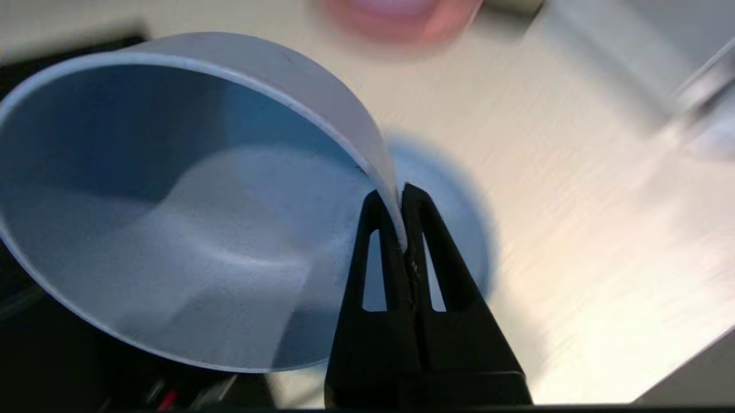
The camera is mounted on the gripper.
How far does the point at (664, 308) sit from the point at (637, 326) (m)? 0.027
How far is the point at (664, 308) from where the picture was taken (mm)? 279
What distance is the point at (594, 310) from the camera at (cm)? 28.0
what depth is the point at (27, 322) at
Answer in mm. 274
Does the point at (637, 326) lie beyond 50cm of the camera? no
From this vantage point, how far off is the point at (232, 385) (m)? 0.255
